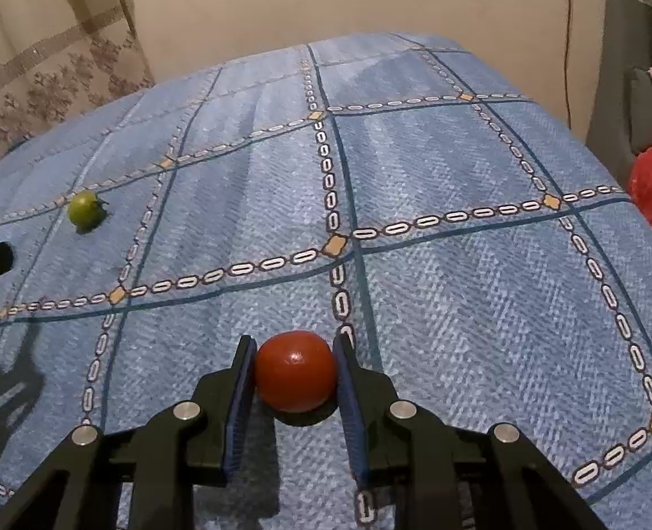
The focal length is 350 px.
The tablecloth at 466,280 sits 13.7 centimetres from the camera.
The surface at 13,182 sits 30.2 centimetres from the camera.
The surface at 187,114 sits 30.9 centimetres from the camera.
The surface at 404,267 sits 14.7 centimetres from the camera.
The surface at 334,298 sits 14.6 centimetres from the camera.
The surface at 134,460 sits 6.0 centimetres from the camera.
